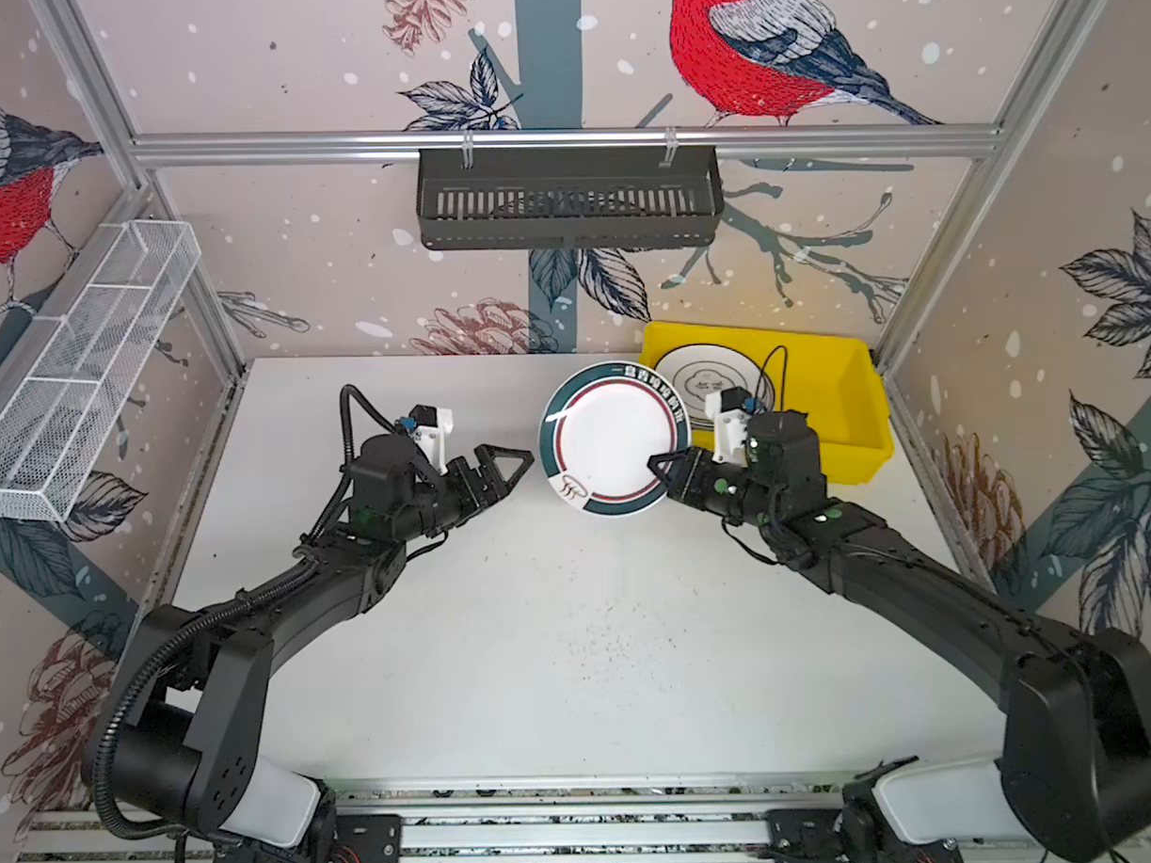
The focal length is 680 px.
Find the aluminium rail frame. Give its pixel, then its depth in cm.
(649, 840), 76.4 cm
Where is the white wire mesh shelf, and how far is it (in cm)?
(31, 463), 71.2 cm
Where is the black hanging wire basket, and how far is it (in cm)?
(492, 200), 110.4 cm
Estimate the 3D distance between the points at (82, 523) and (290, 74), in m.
0.650
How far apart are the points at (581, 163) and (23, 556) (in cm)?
85.5
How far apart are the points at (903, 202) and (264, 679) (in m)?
1.092
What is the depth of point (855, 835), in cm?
67.1
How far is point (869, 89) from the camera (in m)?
0.937
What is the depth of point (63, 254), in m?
0.869
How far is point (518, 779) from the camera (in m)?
0.800
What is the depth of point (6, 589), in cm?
75.1
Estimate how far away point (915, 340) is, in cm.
122.0
